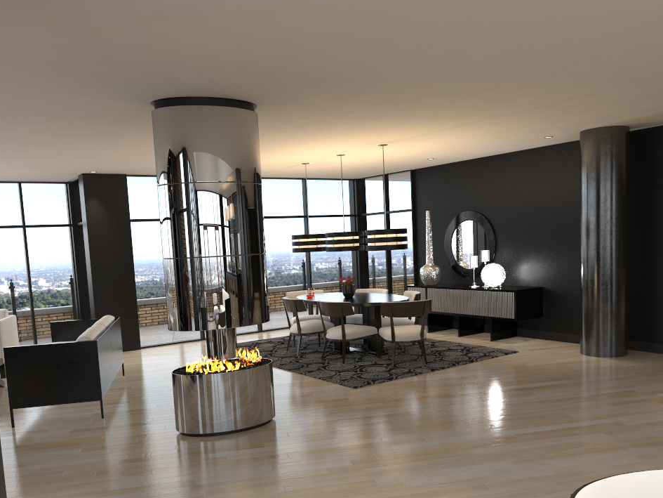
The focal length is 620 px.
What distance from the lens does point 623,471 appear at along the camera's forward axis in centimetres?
389

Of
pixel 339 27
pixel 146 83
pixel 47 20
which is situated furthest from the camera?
pixel 146 83

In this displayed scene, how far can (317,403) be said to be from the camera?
19.4 feet

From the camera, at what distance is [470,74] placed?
4725 mm

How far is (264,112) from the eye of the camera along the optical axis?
18.7 feet

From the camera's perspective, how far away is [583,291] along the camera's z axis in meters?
7.67

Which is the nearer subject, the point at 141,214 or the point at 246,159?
the point at 246,159

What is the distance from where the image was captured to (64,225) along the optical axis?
33.8ft

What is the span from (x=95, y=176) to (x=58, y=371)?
447 centimetres

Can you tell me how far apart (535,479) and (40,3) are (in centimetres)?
381

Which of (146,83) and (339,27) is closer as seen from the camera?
(339,27)

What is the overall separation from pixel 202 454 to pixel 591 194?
5.51 m

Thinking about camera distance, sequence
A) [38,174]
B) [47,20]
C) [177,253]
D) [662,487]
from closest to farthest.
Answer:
[662,487] → [47,20] → [177,253] → [38,174]

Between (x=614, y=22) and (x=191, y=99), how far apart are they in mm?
3005

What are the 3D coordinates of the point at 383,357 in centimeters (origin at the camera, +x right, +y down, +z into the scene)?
(68, 142, 805)

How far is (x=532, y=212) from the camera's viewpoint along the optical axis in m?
9.03

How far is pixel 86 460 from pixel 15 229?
6.52 m

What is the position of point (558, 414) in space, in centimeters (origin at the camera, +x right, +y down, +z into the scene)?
(194, 141, 520)

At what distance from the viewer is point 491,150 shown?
9074 millimetres

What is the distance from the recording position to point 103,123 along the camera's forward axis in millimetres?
5803

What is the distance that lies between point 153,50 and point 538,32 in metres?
2.29

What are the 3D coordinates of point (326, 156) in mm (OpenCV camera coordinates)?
(-70, -1278, 8861)

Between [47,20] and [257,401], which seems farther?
[257,401]
